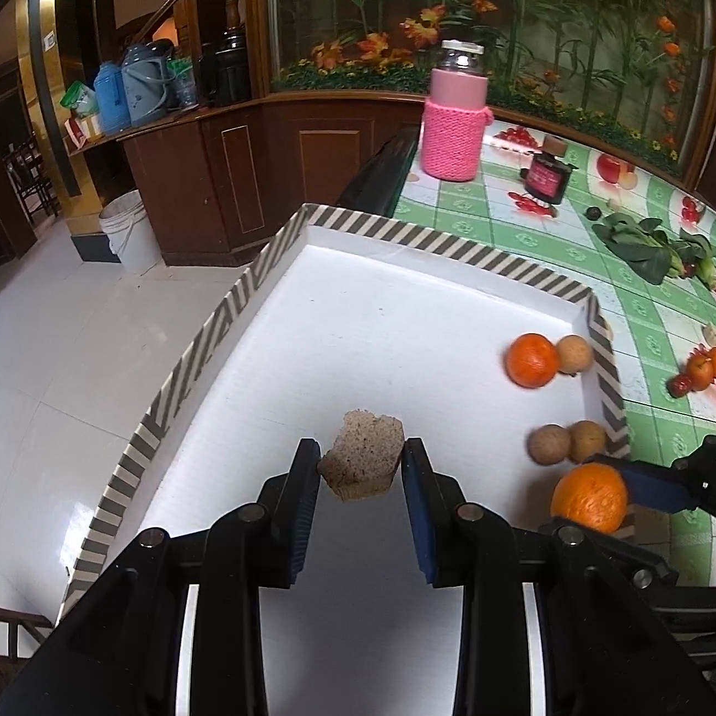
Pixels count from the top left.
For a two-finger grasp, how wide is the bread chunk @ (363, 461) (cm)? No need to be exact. 2 centimetres
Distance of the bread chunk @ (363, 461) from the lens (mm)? 111 millimetres
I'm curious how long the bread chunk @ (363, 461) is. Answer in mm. 33 millimetres
